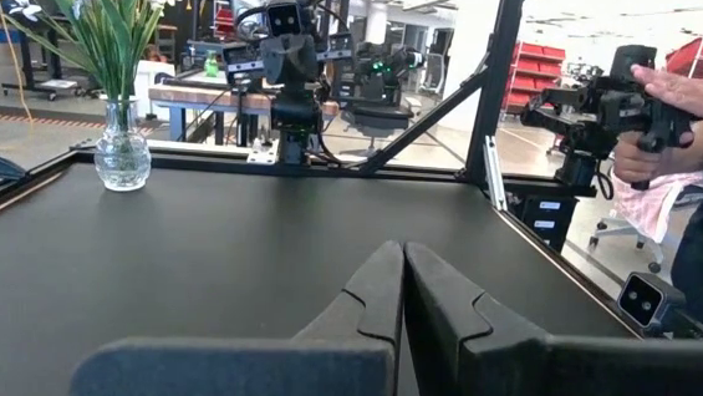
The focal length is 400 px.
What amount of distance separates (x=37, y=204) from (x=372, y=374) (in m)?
0.640

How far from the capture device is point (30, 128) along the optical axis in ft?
11.795

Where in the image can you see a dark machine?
(596, 103)

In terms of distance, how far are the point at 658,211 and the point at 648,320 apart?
252.2 cm

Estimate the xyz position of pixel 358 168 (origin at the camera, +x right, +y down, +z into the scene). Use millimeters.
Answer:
(15, -55, 757)

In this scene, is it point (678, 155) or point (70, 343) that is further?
point (678, 155)

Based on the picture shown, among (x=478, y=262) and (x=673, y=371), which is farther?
(x=478, y=262)

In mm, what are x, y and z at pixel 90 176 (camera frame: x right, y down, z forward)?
(-405, -34, 637)

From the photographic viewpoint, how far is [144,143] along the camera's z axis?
61.9cm

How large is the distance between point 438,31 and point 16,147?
3887 mm

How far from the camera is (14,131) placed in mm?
3514

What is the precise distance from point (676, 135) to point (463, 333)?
544mm

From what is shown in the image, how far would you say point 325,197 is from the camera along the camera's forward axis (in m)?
0.661

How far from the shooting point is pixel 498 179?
0.729 m

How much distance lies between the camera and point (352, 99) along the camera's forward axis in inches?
89.12

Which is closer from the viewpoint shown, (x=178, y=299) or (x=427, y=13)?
(x=178, y=299)

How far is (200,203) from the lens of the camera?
0.586 meters

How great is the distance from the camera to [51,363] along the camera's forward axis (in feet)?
0.989
